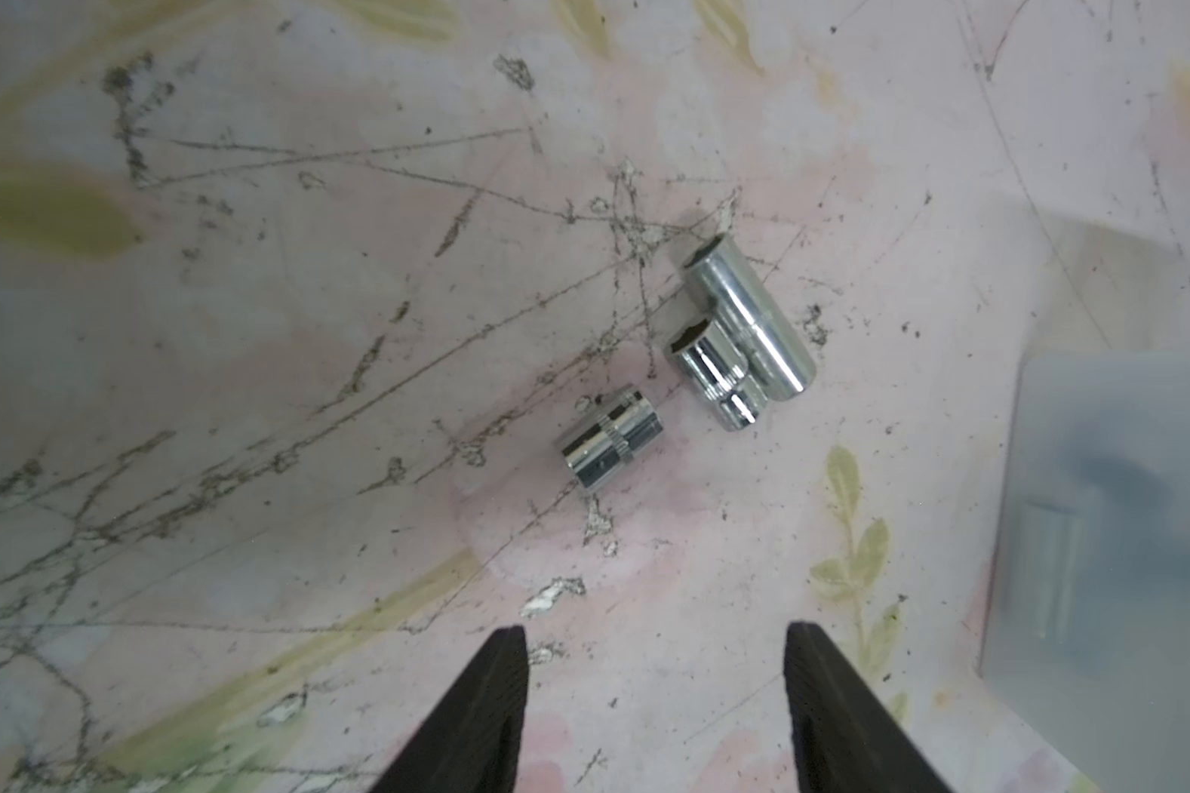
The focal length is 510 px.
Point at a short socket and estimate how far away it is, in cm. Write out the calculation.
Pixel: (708, 355)
Edge pixels: (698, 392), (744, 357)
Apparent size = sqrt((744 - 698)^2 + (392 - 357)^2) = 58 px
Real size: about 1.5 cm
Distance = focal length * real size / apparent size = 510 * 1.5 / 58 = 13.2 cm
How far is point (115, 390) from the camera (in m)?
0.105
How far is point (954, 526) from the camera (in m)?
0.198
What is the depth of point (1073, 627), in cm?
17.6
